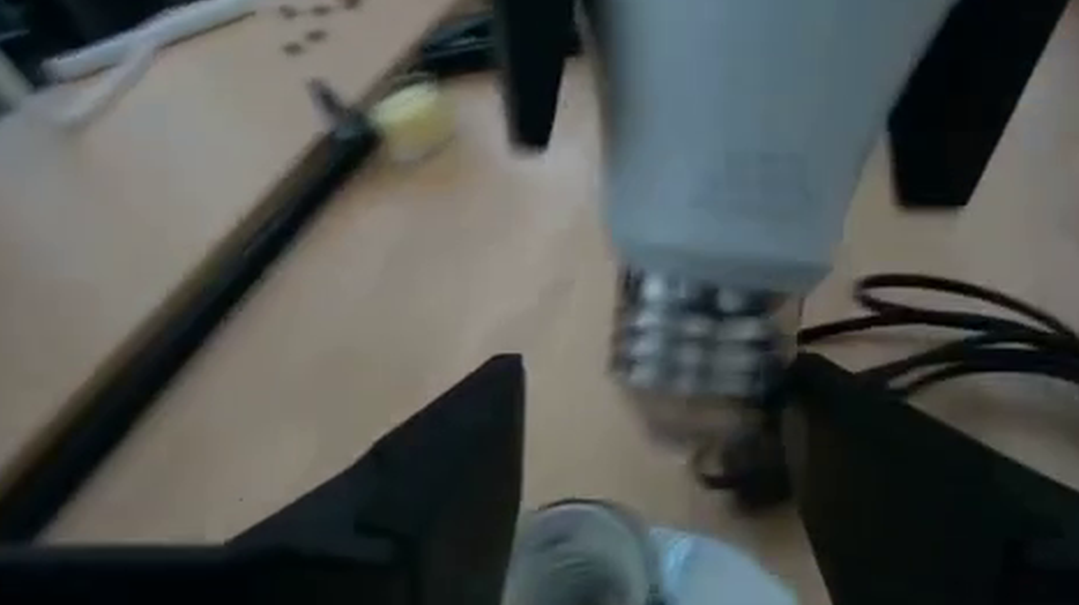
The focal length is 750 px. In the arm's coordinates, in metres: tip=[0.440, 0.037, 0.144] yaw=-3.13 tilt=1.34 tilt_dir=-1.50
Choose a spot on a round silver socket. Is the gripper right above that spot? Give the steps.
Round silver socket: at (588, 576)
Going straight down, the gripper lands at: (649, 386)
Error right in the image: about -0.033 m
Error up in the image: about 0.030 m, ignoring height (the point only appears below the landing spot because of the viewpoint)
Image right, in the arm's axes = (cos(yaw), sin(yaw)) = (cos(-3.13), sin(-3.13)) = (-1.000, -0.012)
Image up, in the arm's axes = (-sin(yaw), cos(yaw)) = (0.012, -1.000)
Move = error right * image right + error up * image up = -0.033 * (-1.000, -0.012) + 0.030 * (0.012, -1.000) = (0.033, -0.030) m
Goal = tip + move = (0.440, 0.037) + (0.033, -0.030) = (0.473, 0.007) m
Length of the move = sqrt(0.033^2 + (-0.030)^2) = 0.045 m
Lined up (within 0.02 m)? 0.045 >= 0.02, so no
